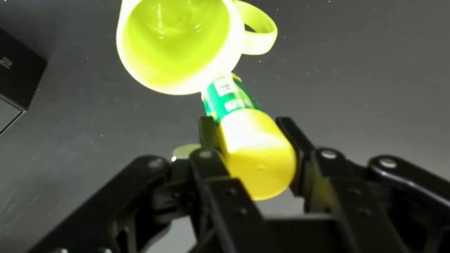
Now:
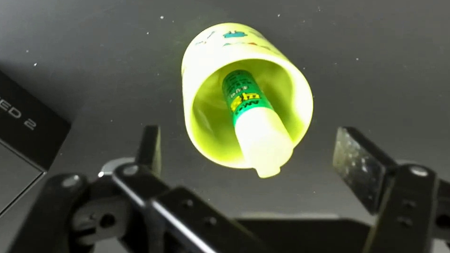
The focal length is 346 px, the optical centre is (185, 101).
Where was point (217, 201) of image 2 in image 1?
[191, 133]
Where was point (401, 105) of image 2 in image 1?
[367, 47]
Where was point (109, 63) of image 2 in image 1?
[83, 1]
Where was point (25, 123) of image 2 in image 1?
[0, 62]
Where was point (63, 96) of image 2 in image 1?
[37, 34]
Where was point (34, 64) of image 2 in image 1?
[4, 0]
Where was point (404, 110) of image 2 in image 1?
[369, 52]
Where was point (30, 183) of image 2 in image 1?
[11, 121]
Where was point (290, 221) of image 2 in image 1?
on the gripper
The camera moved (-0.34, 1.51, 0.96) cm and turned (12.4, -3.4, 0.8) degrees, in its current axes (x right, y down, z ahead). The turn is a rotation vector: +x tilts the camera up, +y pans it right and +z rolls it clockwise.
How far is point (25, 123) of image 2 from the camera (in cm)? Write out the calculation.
In image 1: (0, 62)
Lens distortion: small
Corrected for the turn = (0, 62) rotated by (-12.4, 3.4, -0.8) degrees = (26, 140)
Parallax in y = 140 - 123 = 17 px
Pixels from centre = 140 - 101 = 39 px
Depth = (focal length * move down - pixels from centre * move ahead) / parallax = (346 * 1.51 - 39 * 0.96) / 17 = (522.46 - 37.44) / 17 = 485.02 / 17 = 28.5 cm
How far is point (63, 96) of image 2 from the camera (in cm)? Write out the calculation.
In image 1: (37, 34)
Lens distortion: small
Corrected for the turn = (37, 34) rotated by (-12.4, 3.4, -0.8) degrees = (63, 112)
Parallax in y = 112 - 96 = 16 px
Pixels from centre = 112 - 101 = 11 px
Depth = (focal length * move down - pixels from centre * move ahead) / parallax = (346 * 1.51 - 11 * 0.96) / 16 = (522.46 - 10.56) / 16 = 511.9 / 16 = 32.0 cm
